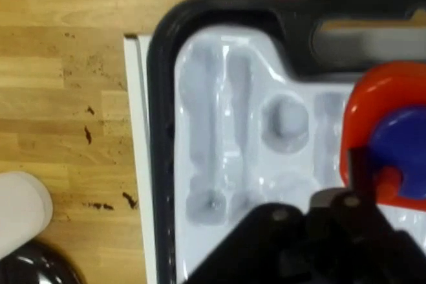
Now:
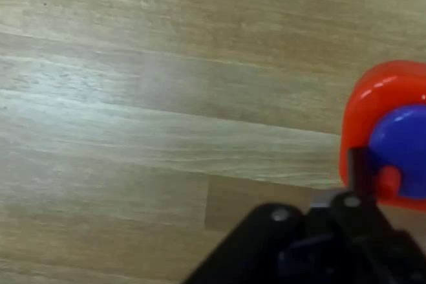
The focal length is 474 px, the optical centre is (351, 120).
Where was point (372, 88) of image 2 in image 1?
moved
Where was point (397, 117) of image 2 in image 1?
moved
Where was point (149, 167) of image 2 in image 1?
out of view
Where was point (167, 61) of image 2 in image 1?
out of view
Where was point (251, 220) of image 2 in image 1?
on the gripper
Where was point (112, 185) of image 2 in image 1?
out of view
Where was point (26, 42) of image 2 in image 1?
out of view
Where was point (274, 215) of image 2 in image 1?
on the gripper
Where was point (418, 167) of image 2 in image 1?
moved
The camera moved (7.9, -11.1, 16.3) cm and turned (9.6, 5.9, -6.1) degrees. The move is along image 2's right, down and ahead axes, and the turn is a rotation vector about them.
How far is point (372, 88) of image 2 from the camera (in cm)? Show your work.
In image 1: it moved, so can't triangulate
Depth by eye ≈ 16.4 cm
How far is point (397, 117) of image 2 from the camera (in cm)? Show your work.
In image 1: it moved, so can't triangulate
Depth by eye ≈ 16.0 cm
